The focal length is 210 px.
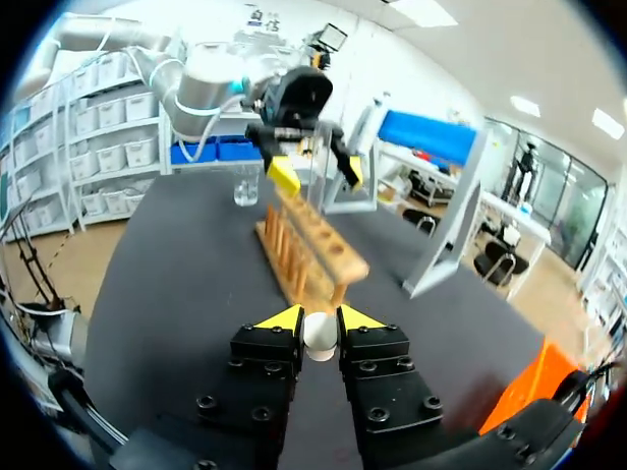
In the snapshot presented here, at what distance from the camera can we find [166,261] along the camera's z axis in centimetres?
29.0

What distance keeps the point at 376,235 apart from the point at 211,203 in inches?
15.65

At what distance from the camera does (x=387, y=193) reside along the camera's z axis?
225.2 cm

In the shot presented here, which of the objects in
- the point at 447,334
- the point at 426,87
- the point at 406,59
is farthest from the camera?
the point at 426,87

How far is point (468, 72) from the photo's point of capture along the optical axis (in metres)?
2.231

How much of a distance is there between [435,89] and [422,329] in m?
4.254

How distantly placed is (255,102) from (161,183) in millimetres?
502

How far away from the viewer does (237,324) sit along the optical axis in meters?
0.232

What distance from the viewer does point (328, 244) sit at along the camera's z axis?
0.819 ft

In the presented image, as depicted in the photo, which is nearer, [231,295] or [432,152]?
[231,295]

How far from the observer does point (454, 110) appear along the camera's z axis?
3202 mm

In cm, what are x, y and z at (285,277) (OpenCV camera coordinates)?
(-3.9, 5.9, 29.4)

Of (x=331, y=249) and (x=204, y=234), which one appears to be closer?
(x=331, y=249)

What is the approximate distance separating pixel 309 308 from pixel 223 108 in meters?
0.338

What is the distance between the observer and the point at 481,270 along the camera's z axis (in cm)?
98.9

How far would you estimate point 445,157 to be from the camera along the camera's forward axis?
0.270 metres

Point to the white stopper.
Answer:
(320, 341)

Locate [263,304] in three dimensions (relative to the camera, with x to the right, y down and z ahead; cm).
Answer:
(-6.6, 9.1, 26.6)
